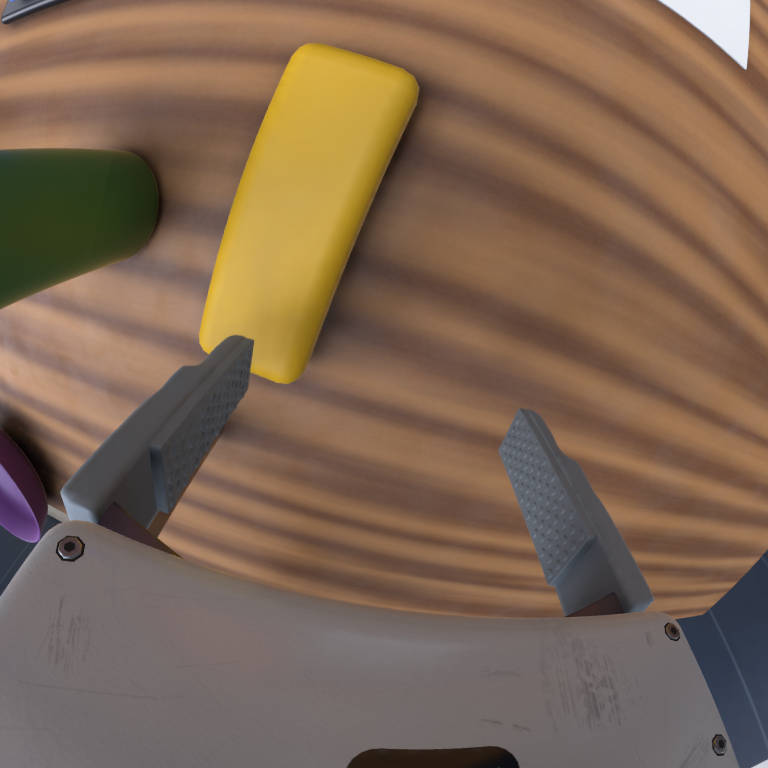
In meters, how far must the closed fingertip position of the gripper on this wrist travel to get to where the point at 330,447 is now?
0.088

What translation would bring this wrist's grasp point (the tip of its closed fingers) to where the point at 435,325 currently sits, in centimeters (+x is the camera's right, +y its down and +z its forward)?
(2.5, -3.5, 4.1)

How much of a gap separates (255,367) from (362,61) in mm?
138

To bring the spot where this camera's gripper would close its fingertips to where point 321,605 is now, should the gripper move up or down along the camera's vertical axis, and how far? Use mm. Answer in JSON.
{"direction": "down", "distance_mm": 22}

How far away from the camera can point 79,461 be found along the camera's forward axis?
0.804ft

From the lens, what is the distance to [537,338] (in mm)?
187

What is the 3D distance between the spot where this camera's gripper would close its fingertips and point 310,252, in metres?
0.065

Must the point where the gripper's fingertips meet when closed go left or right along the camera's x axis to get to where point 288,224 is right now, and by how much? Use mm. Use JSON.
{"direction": "left", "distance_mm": 38}

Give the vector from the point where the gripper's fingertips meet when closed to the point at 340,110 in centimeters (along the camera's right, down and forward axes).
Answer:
(-1.6, -10.8, -2.8)

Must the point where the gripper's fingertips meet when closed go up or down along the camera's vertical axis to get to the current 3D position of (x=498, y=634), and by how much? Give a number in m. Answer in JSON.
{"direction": "down", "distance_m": 0.028}

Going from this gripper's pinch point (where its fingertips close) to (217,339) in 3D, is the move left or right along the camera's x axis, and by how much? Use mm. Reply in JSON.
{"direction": "left", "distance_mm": 75}

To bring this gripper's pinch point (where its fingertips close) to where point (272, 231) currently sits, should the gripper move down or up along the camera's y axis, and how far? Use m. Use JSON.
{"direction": "up", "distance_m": 0.066}

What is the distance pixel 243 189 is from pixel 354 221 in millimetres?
47

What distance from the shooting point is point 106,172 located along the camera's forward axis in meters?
0.116

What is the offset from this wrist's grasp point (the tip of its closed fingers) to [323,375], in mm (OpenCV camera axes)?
(-32, -10, 55)

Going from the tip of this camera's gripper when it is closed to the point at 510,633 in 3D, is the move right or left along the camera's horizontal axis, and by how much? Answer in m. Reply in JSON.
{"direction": "right", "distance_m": 0.017}

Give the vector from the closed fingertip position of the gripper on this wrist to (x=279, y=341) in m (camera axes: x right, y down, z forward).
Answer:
(-0.045, -0.024, 0.015)

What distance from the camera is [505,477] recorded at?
0.751 ft

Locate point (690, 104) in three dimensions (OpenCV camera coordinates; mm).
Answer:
(164, -150, 120)
